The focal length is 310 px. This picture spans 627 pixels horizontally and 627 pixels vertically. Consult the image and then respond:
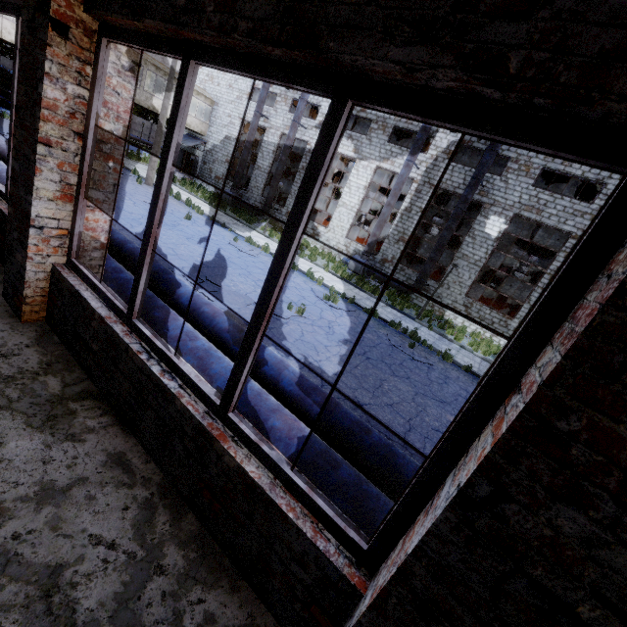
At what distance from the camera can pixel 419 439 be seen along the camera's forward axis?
6.51 m

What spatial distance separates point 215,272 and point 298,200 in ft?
31.2

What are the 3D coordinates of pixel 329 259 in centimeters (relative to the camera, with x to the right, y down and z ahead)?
(113, -379, 2188)

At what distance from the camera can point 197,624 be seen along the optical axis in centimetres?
176

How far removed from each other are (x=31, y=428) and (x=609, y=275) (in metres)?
3.49

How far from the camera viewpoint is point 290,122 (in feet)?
80.1

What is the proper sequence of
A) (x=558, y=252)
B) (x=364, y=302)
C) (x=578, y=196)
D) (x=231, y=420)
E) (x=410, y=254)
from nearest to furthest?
(x=231, y=420) < (x=364, y=302) < (x=558, y=252) < (x=578, y=196) < (x=410, y=254)

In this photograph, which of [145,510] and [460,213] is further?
[460,213]

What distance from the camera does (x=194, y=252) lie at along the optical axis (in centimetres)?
1173

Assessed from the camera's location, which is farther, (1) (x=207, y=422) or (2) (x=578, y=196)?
(2) (x=578, y=196)

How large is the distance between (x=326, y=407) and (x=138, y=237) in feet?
32.4

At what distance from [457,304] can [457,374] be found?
365 inches

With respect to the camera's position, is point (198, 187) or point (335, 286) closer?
point (335, 286)

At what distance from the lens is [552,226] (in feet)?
54.2

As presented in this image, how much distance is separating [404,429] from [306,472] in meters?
4.14

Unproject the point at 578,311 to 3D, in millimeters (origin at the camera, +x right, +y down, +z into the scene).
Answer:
(892, -8, 1056)

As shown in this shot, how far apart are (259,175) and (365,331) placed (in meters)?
20.5

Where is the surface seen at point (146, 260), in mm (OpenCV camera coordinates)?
(-1358, -434, 2549)

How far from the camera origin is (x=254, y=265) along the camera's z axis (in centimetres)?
1342

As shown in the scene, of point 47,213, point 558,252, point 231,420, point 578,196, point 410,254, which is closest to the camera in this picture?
point 231,420

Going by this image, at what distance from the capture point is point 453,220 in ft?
58.2

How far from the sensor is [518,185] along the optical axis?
1702 centimetres

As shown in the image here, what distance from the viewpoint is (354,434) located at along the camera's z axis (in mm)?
3801
